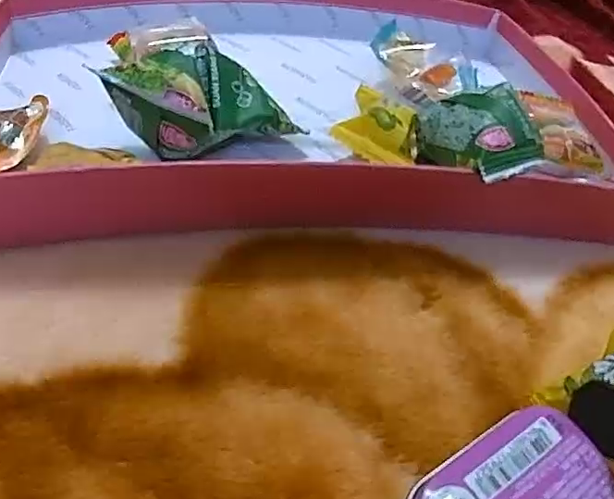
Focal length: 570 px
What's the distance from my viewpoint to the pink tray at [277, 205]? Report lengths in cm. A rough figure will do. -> The pink tray at [277, 205] sits about 18 centimetres away.
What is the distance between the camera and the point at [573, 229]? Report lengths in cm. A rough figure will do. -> About 21 centimetres.
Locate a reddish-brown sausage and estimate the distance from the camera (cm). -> I can't see the reddish-brown sausage here.
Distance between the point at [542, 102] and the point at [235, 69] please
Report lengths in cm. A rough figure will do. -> About 14 centimetres, straight-line.
